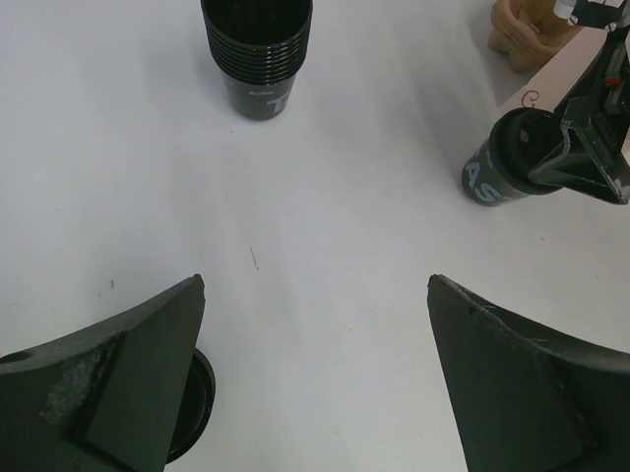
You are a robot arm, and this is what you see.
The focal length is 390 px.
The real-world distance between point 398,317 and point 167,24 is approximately 42.1 centimeters.
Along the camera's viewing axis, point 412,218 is 43.2 centimeters out.
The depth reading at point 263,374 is 37.5 centimeters.
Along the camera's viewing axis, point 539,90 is 41.7 centimeters out.
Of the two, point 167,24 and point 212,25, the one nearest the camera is point 212,25.
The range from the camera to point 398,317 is 40.6 centimeters.
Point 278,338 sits 38.4 centimeters from the camera.
